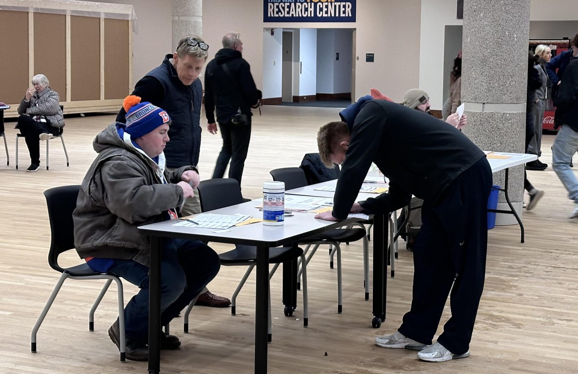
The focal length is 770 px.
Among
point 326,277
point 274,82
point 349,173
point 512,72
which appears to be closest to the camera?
point 349,173

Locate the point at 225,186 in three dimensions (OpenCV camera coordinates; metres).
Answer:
(-0.36, -0.01, 4.45)

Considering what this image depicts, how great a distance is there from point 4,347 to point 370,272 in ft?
8.50

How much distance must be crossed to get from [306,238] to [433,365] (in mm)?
1058

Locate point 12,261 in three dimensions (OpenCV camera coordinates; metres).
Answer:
(-2.01, 0.54, 5.59)

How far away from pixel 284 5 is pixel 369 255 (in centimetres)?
1722

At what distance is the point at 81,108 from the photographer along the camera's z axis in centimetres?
1814

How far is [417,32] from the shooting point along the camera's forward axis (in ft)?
66.5

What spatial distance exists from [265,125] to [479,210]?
13395mm

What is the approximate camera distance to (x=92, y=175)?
3504 mm

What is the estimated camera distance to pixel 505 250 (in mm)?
6223

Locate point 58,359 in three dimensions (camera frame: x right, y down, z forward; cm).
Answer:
(-111, 83, 372)

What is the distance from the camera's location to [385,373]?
3.58m

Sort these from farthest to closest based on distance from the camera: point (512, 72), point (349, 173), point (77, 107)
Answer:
point (77, 107), point (512, 72), point (349, 173)

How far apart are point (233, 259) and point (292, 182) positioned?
1079mm

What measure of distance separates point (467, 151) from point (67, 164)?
8.12 m

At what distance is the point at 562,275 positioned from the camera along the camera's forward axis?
545cm

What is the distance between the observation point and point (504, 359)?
379 cm

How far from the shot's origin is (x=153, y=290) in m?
3.44

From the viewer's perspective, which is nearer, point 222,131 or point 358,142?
point 358,142

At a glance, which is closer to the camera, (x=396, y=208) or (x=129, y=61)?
(x=396, y=208)

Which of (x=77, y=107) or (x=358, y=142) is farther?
(x=77, y=107)

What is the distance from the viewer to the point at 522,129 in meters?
7.03
